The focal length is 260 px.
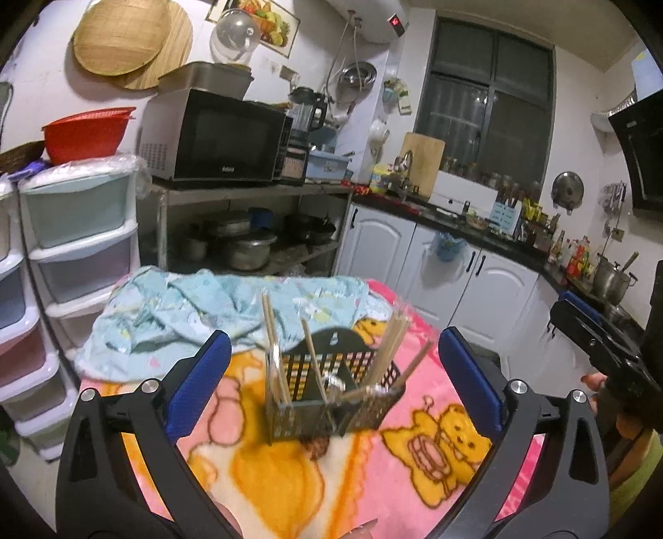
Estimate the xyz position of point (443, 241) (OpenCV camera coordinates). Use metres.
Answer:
(0.591, -0.125, 1.254)

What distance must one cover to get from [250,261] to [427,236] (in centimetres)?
98.1

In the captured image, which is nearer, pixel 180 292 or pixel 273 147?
pixel 180 292

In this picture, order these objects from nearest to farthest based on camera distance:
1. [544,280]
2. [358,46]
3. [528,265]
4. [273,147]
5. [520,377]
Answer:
[273,147]
[520,377]
[544,280]
[528,265]
[358,46]

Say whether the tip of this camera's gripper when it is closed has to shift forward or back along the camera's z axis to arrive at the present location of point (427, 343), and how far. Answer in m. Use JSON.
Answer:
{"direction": "forward", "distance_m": 0.148}

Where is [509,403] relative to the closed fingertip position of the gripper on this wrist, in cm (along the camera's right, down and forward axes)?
(6.0, 1.1, -7.0)

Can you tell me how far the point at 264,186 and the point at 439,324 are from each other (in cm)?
130.6

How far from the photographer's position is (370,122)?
1614mm

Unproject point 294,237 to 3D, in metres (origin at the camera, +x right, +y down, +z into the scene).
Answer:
(-0.209, -0.157, 1.476)

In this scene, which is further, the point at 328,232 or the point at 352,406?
the point at 328,232

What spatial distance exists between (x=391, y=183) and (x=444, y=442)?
1.861 meters

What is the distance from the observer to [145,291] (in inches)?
18.61

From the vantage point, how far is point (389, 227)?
149.2 centimetres

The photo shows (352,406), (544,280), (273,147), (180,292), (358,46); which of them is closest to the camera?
(352,406)

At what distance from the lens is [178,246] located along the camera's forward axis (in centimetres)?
91.6

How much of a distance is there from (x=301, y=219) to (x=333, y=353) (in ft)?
4.217

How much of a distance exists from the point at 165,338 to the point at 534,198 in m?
2.211

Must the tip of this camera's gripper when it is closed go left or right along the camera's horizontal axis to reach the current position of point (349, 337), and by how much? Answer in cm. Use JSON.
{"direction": "right", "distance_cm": 2.5}

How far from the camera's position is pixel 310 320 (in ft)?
1.794

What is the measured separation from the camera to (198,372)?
8.3 centimetres

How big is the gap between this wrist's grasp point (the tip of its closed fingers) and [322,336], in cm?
19.4

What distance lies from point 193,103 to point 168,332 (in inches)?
21.73

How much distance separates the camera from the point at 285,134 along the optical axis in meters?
0.850

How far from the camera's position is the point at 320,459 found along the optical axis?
0.279m

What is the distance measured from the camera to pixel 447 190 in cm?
175.9

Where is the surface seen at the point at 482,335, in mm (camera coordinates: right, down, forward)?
(966, 447, 1374)

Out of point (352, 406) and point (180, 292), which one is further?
point (180, 292)
